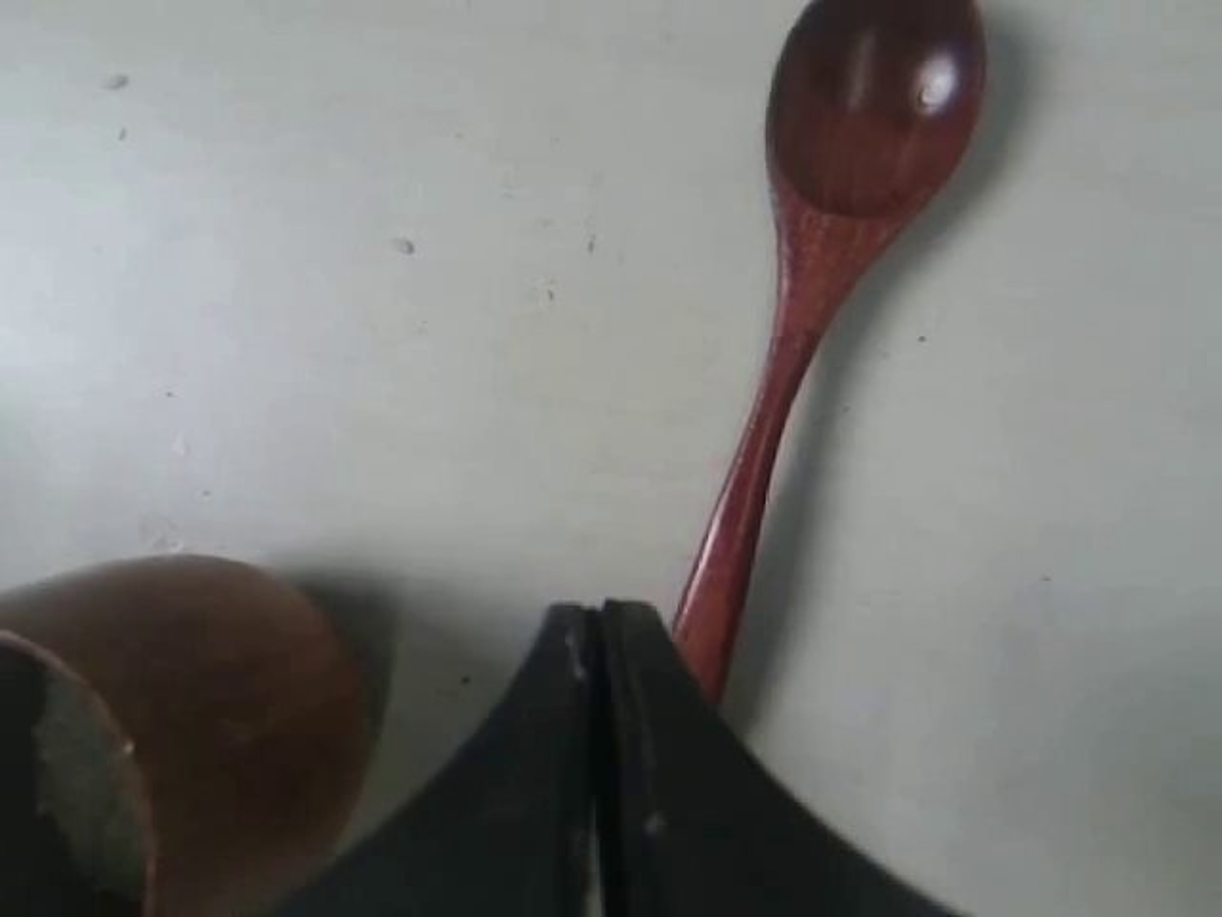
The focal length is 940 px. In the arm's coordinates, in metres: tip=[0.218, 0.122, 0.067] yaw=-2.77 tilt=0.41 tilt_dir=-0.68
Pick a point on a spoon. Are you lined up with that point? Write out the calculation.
Spoon: at (881, 77)
Where the gripper would land: (676, 572)
Gap right in the picture ≈ 0.038 m
Gap up in the picture ≈ 0.099 m
Picture right, in the arm's axes = (cos(yaw), sin(yaw)) = (cos(-2.77), sin(-2.77)) = (-0.932, -0.363)
Picture up, in the arm's axes = (-sin(yaw), cos(yaw)) = (0.363, -0.932)
Move = gap right * picture right + gap up * picture up = 0.038 * (-0.932, -0.363) + 0.099 * (0.363, -0.932) = (0.001, -0.106) m
Goal = tip + move = (0.218, 0.122) + (0.001, -0.106) = (0.219, 0.016) m
Length of the move = sqrt(0.001^2 + (-0.106)^2) = 0.106 m
Lined up (within 0.02 m)? 0.106 >= 0.02, so no
